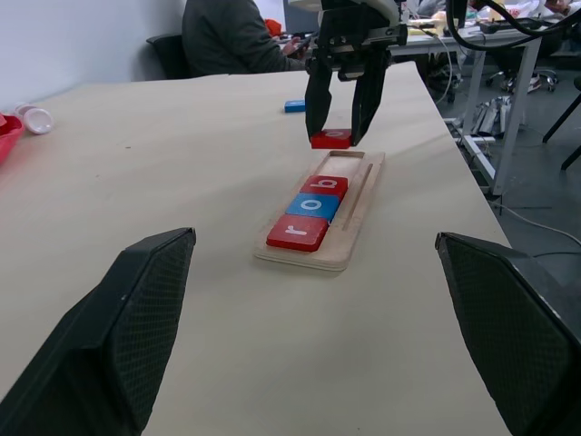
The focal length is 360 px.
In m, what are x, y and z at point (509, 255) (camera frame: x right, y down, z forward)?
(0.046, 0.007, 0.073)

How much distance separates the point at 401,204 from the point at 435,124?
19.2cm

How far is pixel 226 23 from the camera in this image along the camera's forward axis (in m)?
0.919

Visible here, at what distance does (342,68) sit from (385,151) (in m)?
0.094

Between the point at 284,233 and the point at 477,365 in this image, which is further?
the point at 284,233

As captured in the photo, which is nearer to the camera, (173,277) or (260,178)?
(173,277)

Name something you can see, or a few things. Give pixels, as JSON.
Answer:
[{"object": "blue block", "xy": [292, 106]}]

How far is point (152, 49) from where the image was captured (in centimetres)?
104.6

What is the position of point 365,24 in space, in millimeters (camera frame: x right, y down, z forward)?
(53, -139, 244)

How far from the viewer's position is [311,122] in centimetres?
29.8

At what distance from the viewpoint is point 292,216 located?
234mm

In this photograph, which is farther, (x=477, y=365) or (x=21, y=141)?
(x=21, y=141)

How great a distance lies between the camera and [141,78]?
39.99 inches

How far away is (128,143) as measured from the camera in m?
0.439

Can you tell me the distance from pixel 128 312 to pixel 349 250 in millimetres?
158

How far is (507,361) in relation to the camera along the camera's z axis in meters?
0.069

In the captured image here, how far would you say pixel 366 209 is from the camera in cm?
24.6
